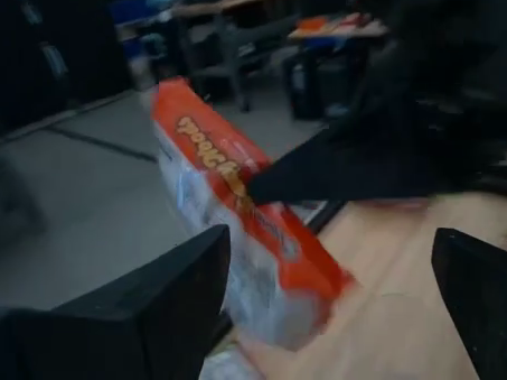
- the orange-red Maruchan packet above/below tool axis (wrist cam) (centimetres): down by 2.7
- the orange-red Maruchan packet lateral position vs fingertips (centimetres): left by 1.6
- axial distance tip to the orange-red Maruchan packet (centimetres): 2.0
